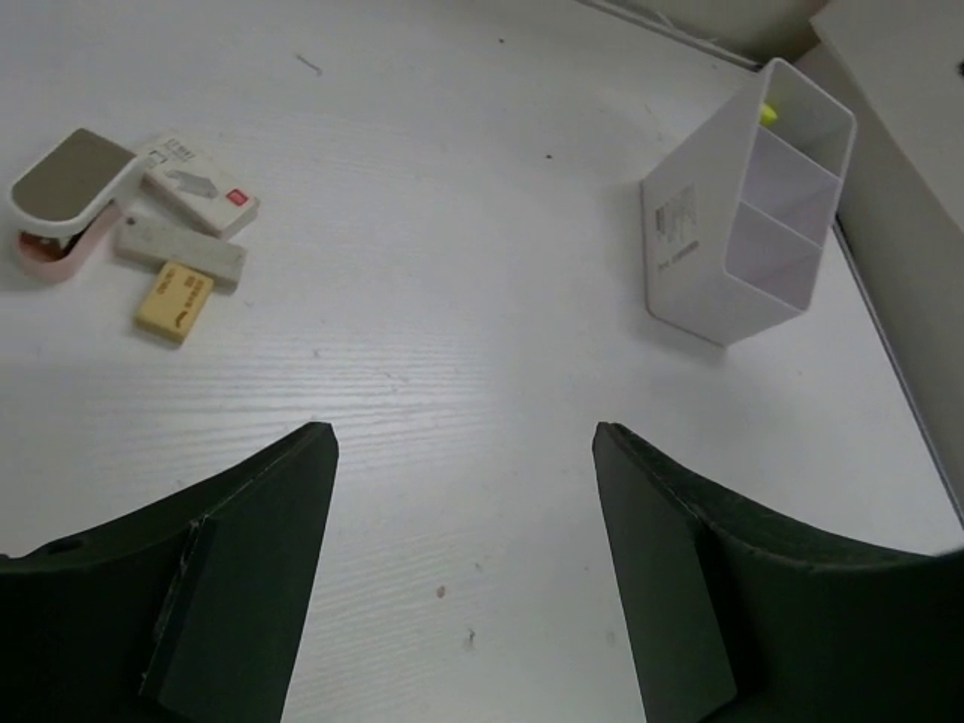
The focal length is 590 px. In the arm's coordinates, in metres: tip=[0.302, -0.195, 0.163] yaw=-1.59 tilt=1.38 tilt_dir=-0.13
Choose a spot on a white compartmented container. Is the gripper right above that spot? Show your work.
White compartmented container: pixel (717, 225)
Spot straight below the gripper: (309, 536)
Offset right in the picture ≈ 0.231 m
Offset up in the picture ≈ 0.213 m
Picture right, in the arm's axes = (cos(yaw), sin(yaw)) = (cos(-1.59), sin(-1.59)) = (-0.019, -1.000)
Picture up, in the arm's axes = (-sin(yaw), cos(yaw)) = (1.000, -0.019)
Move = offset right × picture right + offset up × picture up = 0.231 × (-0.019, -1.000) + 0.213 × (1.000, -0.019) = (0.209, -0.235) m
New position = tip + move = (0.302, -0.195) + (0.209, -0.235) = (0.511, -0.430) m
Length of the move = √(0.209² + (-0.235)²) = 0.314 m
Lined up (within 0.02 m)? 0.314 ≥ 0.02, so no
